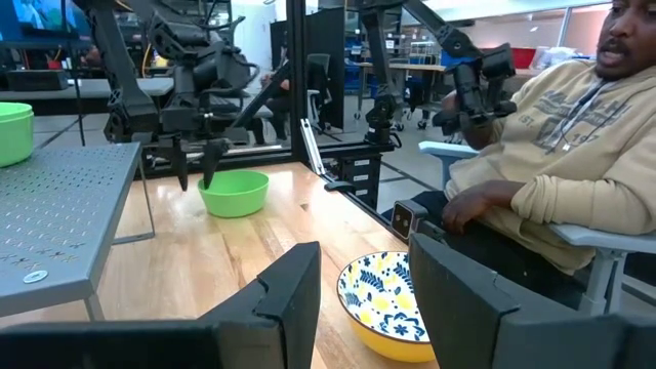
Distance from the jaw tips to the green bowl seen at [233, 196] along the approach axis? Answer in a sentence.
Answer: Along the tool axis, the green bowl seen at [233, 196] sits beyond the tool tip by 15.1 inches.
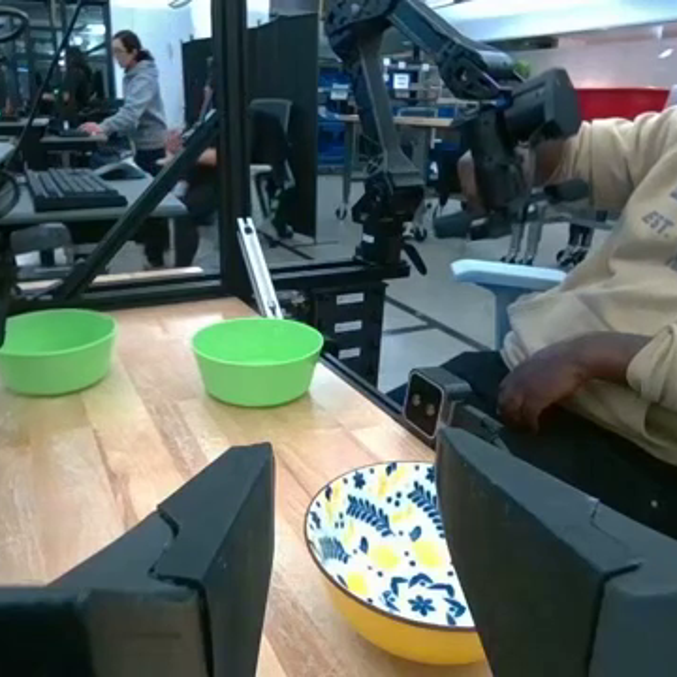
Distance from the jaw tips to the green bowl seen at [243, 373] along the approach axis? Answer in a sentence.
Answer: Along the tool axis, the green bowl seen at [243, 373] sits beyond the tool tip by 14.5 inches.
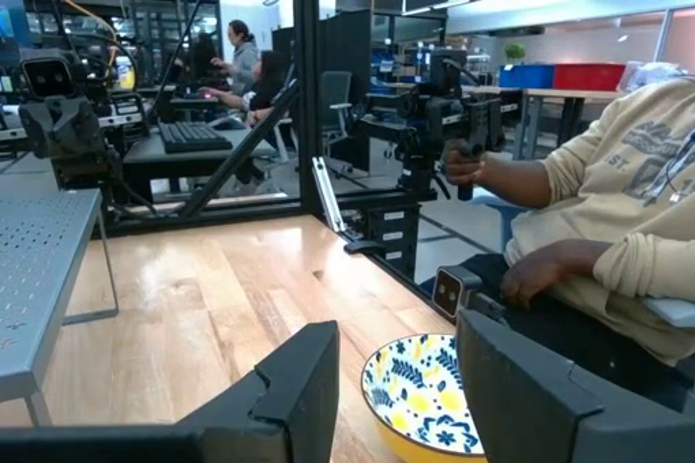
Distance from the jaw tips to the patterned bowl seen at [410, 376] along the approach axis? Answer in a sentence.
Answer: Along the tool axis, the patterned bowl seen at [410, 376] sits beyond the tool tip by 7.3 inches.
